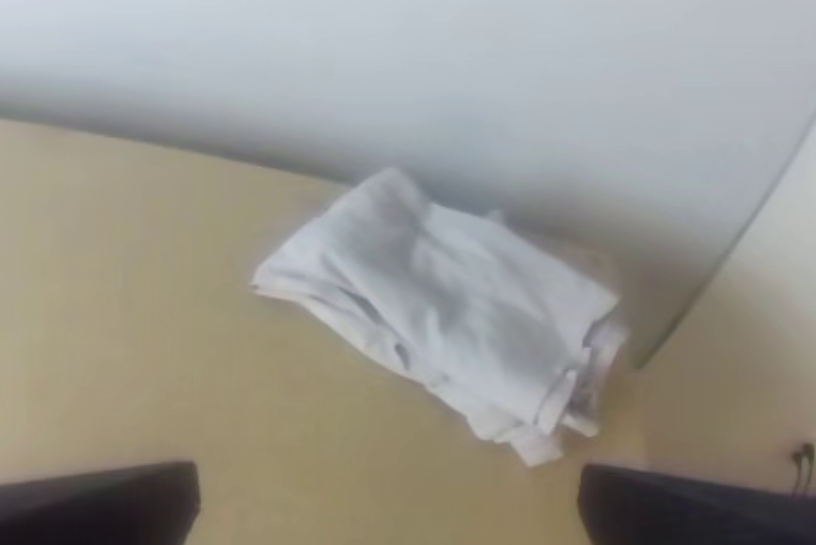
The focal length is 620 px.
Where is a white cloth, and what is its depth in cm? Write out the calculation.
Pixel: (474, 314)
Edge pixels: (318, 215), (596, 396)
Span in pixels = √((596 − 318)² + (396 − 215)²) = 332 px
True span ≈ 26.5 cm
Distance from the camera = focal length × true span ÷ span in pixels = 620 × 26.5 ÷ 332 = 49.5 cm
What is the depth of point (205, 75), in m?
0.728
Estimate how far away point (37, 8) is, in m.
0.653
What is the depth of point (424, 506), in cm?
40.9
